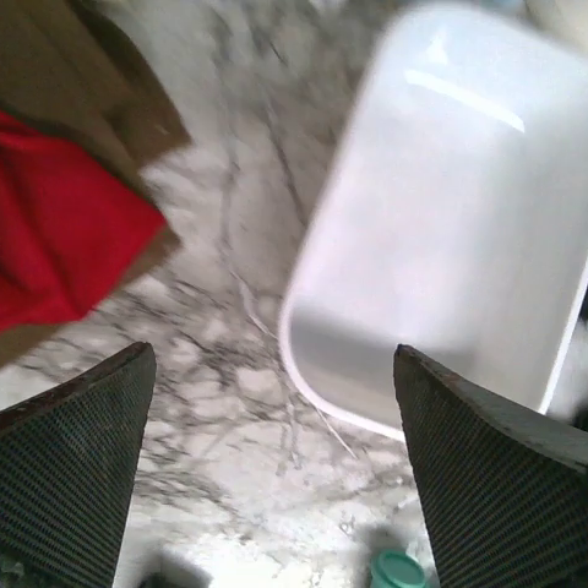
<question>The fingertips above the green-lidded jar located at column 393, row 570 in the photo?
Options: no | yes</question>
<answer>yes</answer>
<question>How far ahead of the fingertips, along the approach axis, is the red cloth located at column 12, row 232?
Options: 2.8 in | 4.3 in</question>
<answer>4.3 in</answer>
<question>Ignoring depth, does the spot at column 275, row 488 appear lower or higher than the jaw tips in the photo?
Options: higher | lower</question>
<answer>lower</answer>
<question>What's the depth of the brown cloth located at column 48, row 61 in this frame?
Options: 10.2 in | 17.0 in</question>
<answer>10.2 in</answer>
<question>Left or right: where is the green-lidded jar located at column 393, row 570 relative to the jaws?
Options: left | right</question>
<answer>right</answer>
